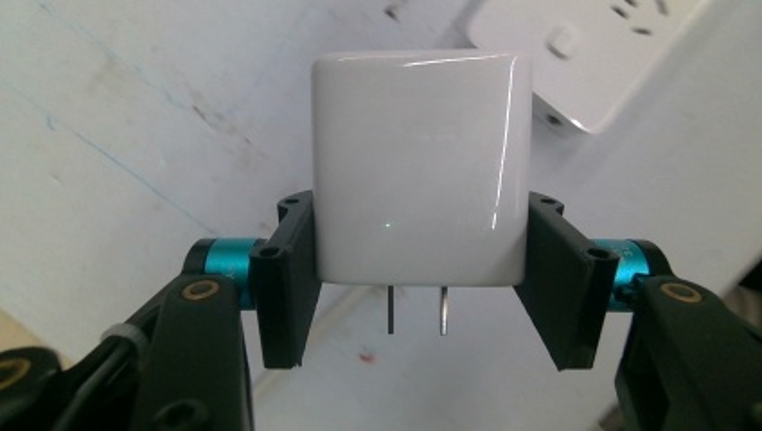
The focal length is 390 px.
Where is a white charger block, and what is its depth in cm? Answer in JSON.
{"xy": [421, 114], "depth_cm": 8.9}
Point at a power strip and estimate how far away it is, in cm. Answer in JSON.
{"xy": [599, 43], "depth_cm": 18.9}
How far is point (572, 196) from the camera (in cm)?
22.9
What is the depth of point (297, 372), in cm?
25.1
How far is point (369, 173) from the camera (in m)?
0.09
